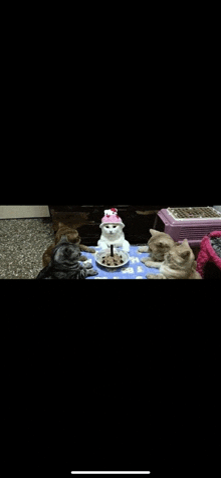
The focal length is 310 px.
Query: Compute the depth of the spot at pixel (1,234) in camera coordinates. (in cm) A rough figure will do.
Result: Approximately 270 centimeters.
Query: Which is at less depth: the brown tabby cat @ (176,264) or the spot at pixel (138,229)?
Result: The brown tabby cat @ (176,264).
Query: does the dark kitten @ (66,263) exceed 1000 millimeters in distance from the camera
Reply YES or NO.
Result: YES.
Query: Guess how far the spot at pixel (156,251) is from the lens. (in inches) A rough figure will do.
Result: Approximately 82 inches.
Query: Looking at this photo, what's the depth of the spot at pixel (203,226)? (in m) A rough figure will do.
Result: Approximately 2.35 meters.
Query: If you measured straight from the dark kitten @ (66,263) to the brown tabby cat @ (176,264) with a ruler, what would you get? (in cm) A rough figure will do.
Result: Approximately 64 centimeters.
